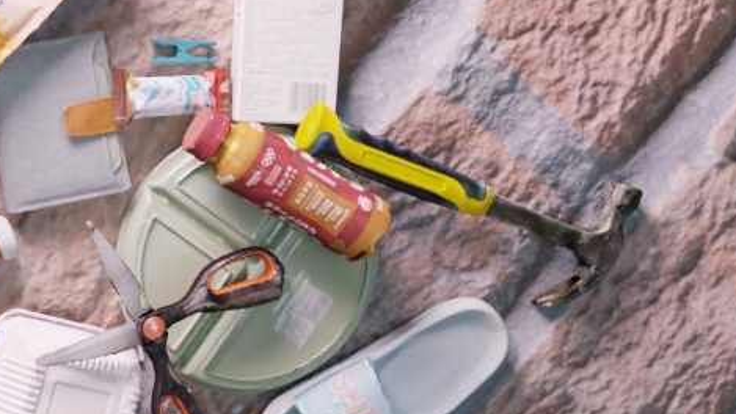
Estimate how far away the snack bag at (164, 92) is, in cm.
114.6
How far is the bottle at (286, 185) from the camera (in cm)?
114.5
